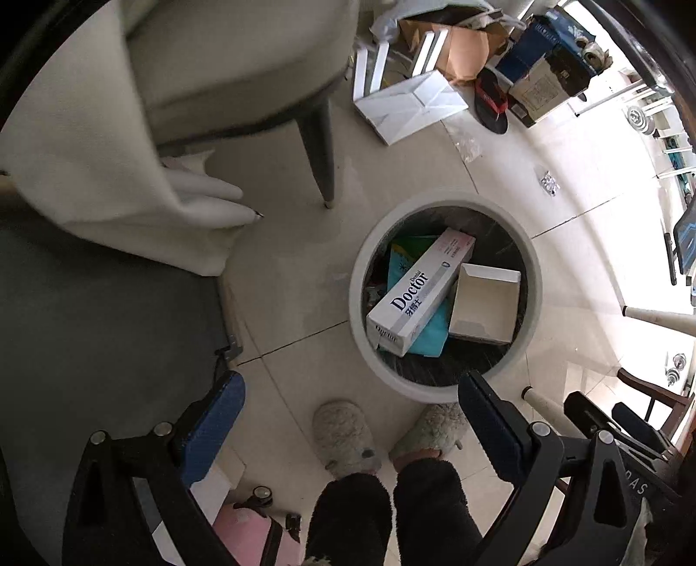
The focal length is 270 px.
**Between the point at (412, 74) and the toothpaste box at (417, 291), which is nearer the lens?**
toothpaste box at (417, 291)

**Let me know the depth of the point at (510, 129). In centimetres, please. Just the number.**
54.2

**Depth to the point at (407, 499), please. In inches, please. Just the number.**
15.6

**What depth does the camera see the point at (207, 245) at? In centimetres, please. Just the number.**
42.9

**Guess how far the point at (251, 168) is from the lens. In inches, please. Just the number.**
20.9

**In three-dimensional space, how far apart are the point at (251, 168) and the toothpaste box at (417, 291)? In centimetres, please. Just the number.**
47.8

